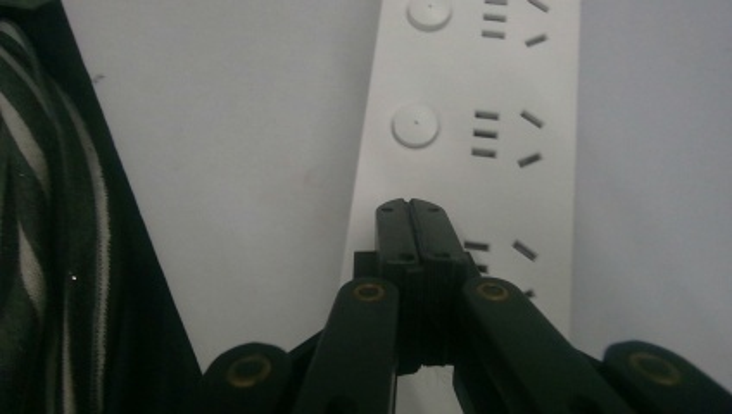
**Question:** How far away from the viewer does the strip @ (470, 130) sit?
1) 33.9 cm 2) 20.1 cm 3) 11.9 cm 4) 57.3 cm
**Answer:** 3

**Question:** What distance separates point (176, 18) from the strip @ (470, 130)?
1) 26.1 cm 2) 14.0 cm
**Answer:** 2

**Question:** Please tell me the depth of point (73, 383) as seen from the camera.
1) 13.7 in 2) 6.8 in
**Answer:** 2

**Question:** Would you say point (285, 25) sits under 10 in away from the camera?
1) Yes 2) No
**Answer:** 1

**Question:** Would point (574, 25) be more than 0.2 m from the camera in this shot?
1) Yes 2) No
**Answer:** 2

